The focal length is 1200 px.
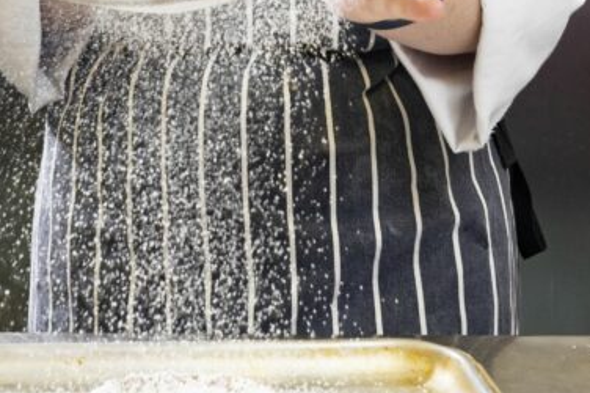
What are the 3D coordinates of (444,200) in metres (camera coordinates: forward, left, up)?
(1.14, -0.14, 0.00)

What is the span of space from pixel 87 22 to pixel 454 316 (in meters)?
0.46

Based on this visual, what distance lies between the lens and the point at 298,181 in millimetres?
1118

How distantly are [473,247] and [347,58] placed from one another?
0.22 metres

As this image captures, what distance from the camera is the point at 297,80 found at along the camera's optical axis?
112 centimetres

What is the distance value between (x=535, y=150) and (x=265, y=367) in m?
1.52

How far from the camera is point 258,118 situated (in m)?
1.12

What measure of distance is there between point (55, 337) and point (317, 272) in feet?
0.90

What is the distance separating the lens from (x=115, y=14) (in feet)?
3.83

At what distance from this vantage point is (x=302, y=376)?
0.88 metres

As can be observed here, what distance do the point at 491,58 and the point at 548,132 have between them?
4.33ft

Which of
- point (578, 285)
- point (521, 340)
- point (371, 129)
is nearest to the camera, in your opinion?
point (521, 340)

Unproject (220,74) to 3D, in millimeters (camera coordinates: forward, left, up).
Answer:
(1136, 71, 116)

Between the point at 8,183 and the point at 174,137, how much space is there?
5.30ft

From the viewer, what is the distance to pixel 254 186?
1122mm

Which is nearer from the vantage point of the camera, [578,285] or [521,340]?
[521,340]

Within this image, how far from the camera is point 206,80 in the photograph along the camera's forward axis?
1.13 metres

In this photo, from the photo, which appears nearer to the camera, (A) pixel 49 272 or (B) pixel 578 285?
(A) pixel 49 272

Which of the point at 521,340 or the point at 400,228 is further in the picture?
the point at 400,228

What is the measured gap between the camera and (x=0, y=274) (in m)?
2.62

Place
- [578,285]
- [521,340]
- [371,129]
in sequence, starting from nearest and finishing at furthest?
[521,340] < [371,129] < [578,285]

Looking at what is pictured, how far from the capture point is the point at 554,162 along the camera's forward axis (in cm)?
232

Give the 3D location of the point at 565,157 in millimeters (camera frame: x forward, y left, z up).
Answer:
(2319, -519, 74)
